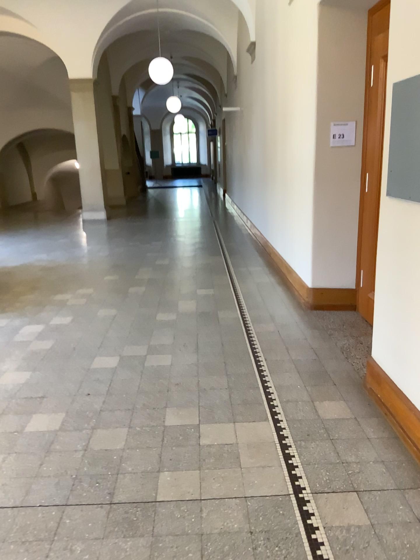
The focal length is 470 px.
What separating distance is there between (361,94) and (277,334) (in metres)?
2.23

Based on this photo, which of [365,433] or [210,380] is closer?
[365,433]

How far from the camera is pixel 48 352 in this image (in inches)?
148

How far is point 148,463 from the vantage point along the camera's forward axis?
236cm

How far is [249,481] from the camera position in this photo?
7.25ft

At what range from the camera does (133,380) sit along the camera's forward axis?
3238 millimetres

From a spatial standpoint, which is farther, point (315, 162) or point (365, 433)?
point (315, 162)

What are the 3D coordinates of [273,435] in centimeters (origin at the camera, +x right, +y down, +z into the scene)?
(35, 89, 256)

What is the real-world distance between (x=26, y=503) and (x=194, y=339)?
6.59 feet

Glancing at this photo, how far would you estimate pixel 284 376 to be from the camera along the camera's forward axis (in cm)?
323

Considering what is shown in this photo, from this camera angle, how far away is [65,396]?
10.0 ft

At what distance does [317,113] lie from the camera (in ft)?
13.6

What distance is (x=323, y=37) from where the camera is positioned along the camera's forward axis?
403 centimetres

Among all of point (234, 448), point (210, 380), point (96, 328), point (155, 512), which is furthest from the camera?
point (96, 328)

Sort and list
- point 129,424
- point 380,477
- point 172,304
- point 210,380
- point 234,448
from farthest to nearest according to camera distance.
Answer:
point 172,304
point 210,380
point 129,424
point 234,448
point 380,477

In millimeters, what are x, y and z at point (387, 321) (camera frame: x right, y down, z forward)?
(1041, 279, 2729)

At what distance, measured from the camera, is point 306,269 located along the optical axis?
4.59m

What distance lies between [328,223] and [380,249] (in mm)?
1654

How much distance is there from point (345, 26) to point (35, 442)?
3.97 meters

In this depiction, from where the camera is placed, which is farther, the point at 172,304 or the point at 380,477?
the point at 172,304

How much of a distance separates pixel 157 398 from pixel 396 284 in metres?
1.61

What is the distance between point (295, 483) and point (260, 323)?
6.87ft

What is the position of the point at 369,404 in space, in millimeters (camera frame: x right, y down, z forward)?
(978, 797, 2842)
